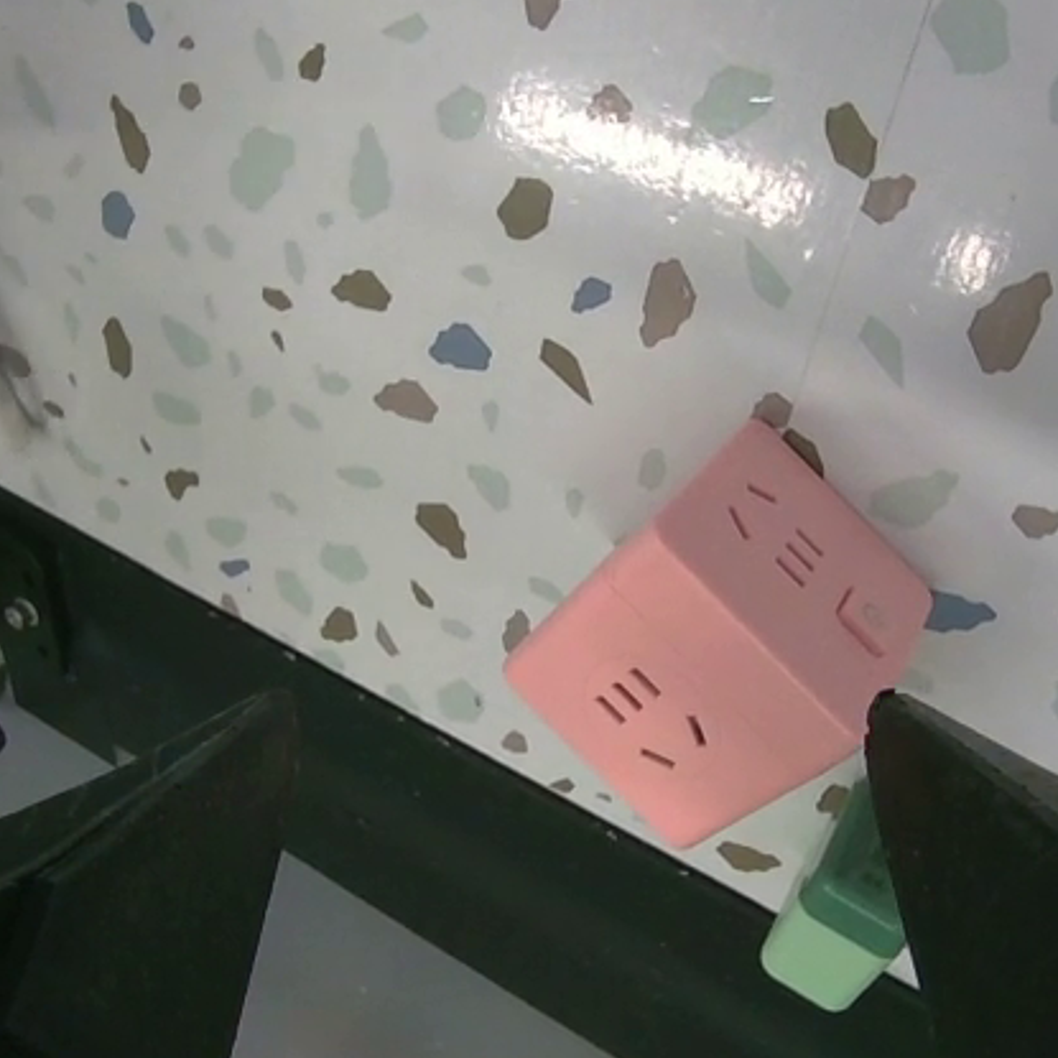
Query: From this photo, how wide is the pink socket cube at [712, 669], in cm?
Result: ~5.7 cm
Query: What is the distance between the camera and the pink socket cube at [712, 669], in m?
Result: ~0.192 m
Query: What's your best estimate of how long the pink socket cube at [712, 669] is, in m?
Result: ~0.080 m
